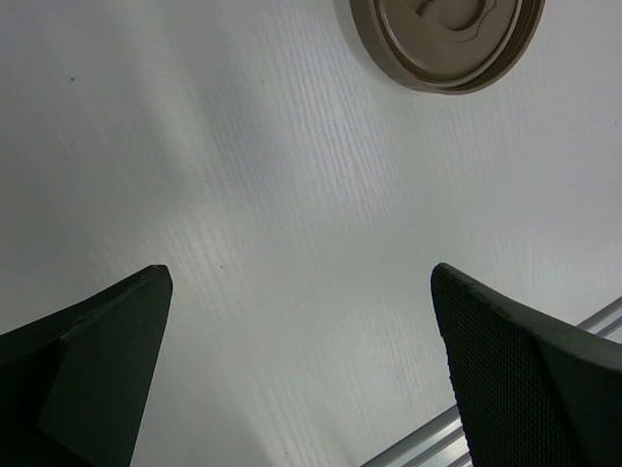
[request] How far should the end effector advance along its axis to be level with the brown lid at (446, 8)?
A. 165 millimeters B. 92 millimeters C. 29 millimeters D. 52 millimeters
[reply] A.
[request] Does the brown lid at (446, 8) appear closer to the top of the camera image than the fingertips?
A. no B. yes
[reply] B.
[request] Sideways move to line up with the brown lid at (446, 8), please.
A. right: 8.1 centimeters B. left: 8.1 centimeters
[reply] A.
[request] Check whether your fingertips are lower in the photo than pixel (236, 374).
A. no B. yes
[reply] A.
